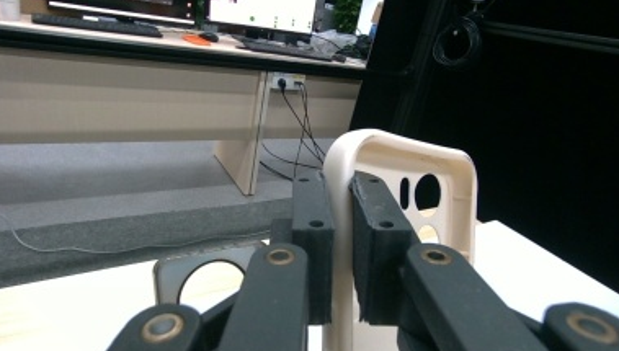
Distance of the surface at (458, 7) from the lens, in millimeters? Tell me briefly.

The range from the camera to the surface at (458, 7) is 1290mm.

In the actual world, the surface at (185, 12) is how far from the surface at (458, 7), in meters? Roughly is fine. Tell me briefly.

The direct distance between the surface at (185, 12) and the surface at (458, 7) works out to 1.20m.

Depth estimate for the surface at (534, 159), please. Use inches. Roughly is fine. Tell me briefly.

The surface at (534, 159) sits 44in from the camera.

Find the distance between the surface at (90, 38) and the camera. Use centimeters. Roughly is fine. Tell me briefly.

The surface at (90, 38) lies at roughly 106cm from the camera.

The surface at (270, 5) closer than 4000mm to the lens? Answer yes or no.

Yes

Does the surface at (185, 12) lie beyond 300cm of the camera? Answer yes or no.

No

